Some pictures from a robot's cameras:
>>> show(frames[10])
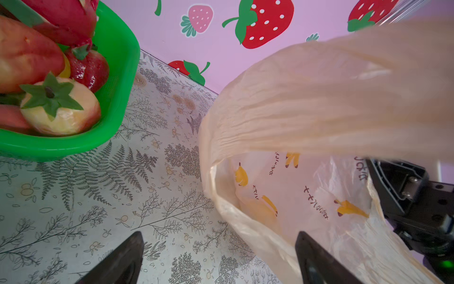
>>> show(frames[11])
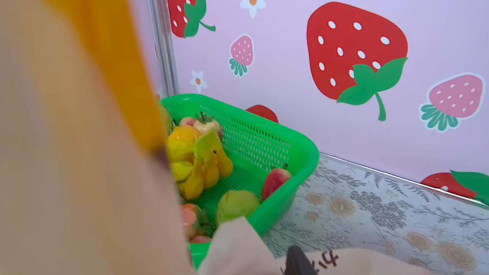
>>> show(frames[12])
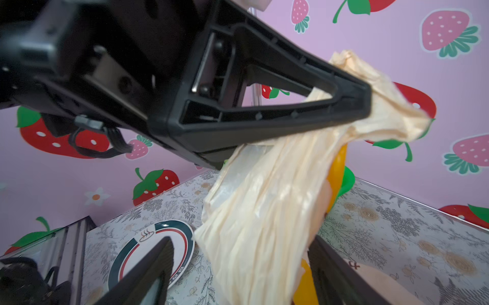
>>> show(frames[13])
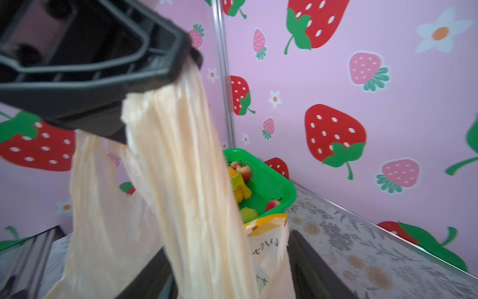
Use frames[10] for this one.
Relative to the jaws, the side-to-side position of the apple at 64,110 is 147 mm left.
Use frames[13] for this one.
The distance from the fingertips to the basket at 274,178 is 448 mm.
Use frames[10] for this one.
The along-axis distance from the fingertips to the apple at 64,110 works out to 91 mm.
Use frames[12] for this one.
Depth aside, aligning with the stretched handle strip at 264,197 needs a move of 11 mm right and 38 mm up.
